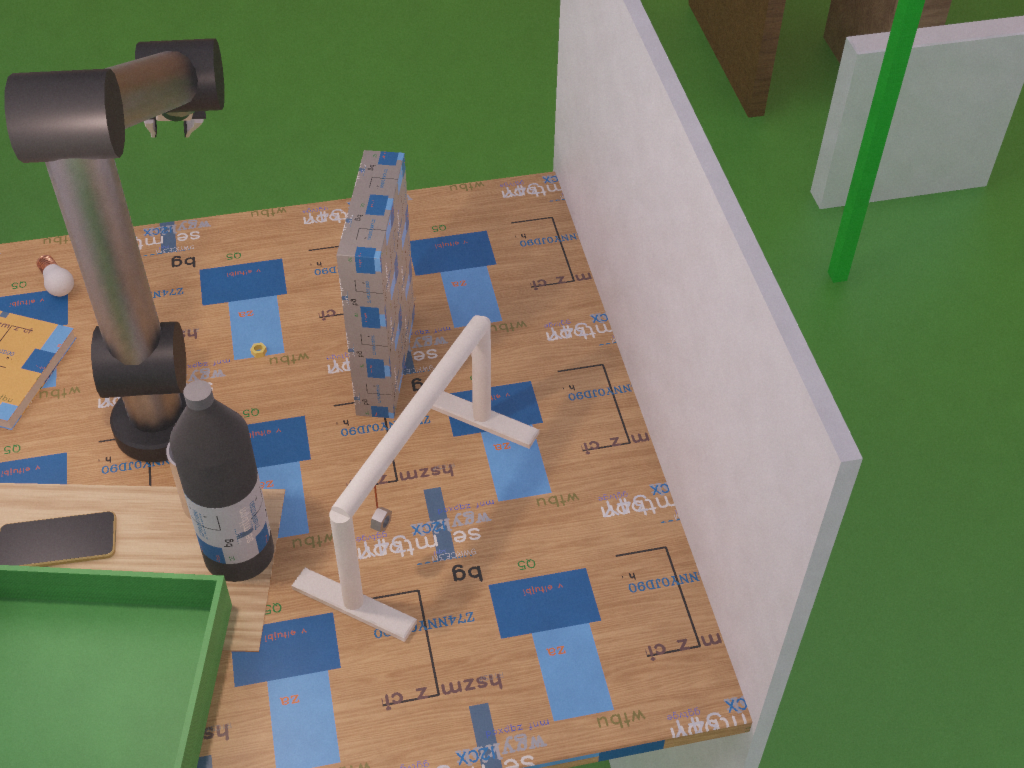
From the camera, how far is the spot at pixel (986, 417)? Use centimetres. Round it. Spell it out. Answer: Three hundred seven centimetres.
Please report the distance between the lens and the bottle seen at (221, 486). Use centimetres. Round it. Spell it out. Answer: One hundred fifty centimetres.
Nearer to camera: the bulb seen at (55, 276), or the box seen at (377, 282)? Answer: The box.
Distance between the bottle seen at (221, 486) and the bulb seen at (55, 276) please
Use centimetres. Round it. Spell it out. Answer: Sixty-two centimetres.
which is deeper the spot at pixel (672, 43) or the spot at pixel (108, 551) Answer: The spot at pixel (672, 43).
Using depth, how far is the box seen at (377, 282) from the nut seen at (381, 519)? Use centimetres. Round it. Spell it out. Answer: Twenty-nine centimetres.
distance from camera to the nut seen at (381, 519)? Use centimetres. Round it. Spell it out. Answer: One hundred fifty-seven centimetres.
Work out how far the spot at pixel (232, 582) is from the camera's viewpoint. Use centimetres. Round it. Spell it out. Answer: One hundred sixty-five centimetres.
